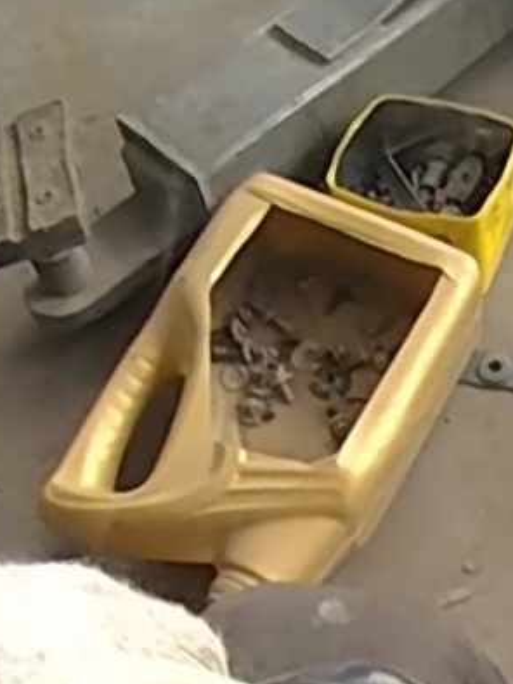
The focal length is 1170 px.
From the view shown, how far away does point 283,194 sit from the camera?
86.2 centimetres

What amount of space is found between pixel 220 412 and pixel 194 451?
11.9 cm

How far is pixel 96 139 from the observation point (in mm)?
1091

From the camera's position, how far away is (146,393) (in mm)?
836

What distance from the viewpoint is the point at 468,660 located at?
372 millimetres

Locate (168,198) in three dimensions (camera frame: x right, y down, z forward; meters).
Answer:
(-0.068, -0.112, 0.913)

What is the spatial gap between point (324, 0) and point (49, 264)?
0.302m

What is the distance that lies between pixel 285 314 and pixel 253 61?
0.676ft

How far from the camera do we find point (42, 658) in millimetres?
210

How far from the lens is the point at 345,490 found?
2.448 feet

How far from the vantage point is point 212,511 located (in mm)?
762

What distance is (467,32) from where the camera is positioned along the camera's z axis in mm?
988

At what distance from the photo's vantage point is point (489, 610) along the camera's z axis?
782mm

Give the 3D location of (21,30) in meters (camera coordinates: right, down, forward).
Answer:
(-0.242, -0.321, 1.200)

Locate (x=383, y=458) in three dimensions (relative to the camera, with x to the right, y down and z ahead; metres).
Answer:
(0.082, 0.073, 0.765)

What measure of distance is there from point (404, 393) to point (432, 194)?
0.236 meters
